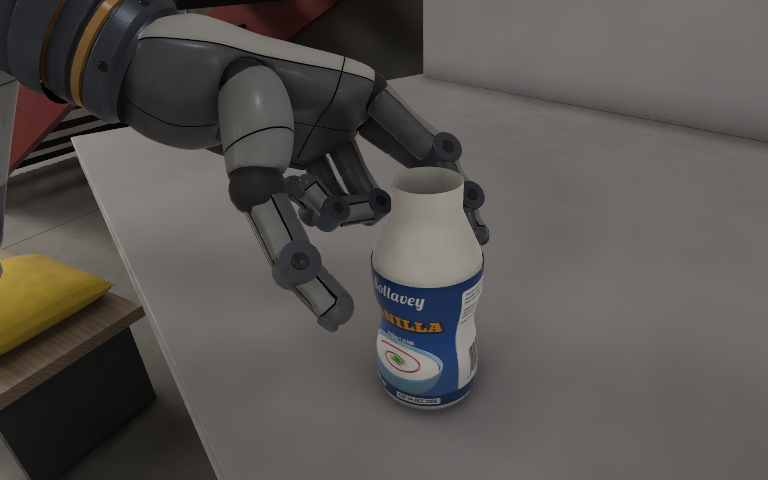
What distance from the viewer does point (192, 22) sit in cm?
18.8

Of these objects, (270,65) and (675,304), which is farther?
(675,304)

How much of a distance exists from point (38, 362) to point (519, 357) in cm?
142.1

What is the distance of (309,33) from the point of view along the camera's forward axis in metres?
2.89

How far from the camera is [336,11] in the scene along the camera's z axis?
8.989 feet

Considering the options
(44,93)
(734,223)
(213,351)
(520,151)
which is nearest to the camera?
(44,93)

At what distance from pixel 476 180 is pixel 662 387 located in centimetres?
26.3

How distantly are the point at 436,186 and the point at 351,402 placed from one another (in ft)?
0.35

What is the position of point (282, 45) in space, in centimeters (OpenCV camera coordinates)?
(-4.3, -8.2, 20.0)

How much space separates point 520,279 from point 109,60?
0.801ft

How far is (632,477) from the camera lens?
0.18m

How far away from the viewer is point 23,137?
247.2cm

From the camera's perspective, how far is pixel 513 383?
22.4cm

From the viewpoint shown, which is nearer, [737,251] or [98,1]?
[98,1]

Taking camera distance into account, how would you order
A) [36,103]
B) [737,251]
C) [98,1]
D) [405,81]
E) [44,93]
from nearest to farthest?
[98,1]
[44,93]
[737,251]
[405,81]
[36,103]

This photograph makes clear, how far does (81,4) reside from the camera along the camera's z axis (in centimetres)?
17.3

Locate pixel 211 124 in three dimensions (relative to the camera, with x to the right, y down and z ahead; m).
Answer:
(-0.075, -0.051, 0.206)

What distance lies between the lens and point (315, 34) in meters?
2.87

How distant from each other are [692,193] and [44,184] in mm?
4311

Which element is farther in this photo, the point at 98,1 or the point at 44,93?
the point at 44,93

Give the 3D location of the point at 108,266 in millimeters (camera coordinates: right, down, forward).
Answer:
(-1451, 140, 2484)

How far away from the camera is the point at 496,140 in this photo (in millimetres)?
551

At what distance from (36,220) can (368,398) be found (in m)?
3.59
